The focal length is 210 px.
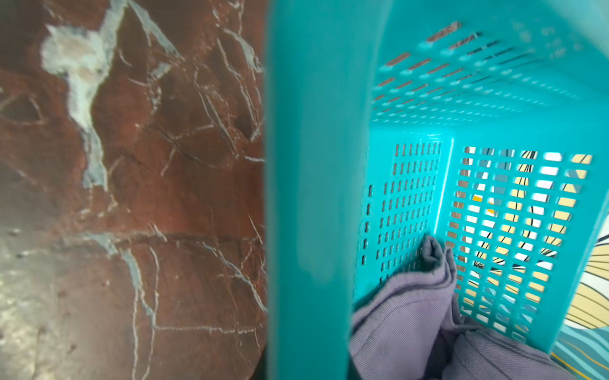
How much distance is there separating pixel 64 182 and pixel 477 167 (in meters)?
0.300

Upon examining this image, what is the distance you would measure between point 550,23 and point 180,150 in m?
0.162

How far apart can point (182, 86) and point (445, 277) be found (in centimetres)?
26.7

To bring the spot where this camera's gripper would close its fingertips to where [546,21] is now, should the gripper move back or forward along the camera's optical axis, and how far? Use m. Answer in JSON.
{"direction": "back", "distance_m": 0.029}

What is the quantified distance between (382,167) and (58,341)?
0.219 m

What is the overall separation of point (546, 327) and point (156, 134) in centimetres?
32.8

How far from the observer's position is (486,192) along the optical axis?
0.203 m

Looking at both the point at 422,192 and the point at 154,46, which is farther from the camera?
the point at 422,192

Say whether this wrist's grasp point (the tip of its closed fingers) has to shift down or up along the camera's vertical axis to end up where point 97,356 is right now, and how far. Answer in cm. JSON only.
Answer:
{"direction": "down", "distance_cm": 3.3}

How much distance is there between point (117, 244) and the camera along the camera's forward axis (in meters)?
0.111

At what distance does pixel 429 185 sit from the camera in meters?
0.221

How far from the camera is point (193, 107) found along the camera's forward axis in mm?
123

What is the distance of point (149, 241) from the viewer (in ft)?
0.390

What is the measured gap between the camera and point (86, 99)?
9.8 cm

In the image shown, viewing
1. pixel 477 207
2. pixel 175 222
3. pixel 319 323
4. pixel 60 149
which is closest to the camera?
pixel 319 323

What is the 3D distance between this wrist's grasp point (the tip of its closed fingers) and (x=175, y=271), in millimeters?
84

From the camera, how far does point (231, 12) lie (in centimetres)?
12.8

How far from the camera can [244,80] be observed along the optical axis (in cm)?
13.7

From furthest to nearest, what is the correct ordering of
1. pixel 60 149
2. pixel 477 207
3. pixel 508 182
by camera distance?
pixel 477 207 > pixel 508 182 > pixel 60 149

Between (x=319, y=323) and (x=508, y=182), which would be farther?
(x=508, y=182)

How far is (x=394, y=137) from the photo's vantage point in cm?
18.1

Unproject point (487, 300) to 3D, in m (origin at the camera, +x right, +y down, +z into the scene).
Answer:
(0.183, 0.104, 0.210)

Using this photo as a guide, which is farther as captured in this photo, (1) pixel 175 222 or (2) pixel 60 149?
(1) pixel 175 222

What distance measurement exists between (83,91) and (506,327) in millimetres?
352

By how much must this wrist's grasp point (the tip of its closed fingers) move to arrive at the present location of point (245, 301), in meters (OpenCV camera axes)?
(-0.043, 0.028, 0.062)

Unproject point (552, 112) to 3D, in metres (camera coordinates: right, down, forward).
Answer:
(0.193, -0.055, 0.165)

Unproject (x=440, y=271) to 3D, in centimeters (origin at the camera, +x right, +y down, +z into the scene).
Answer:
(13.5, 7.7, 21.0)
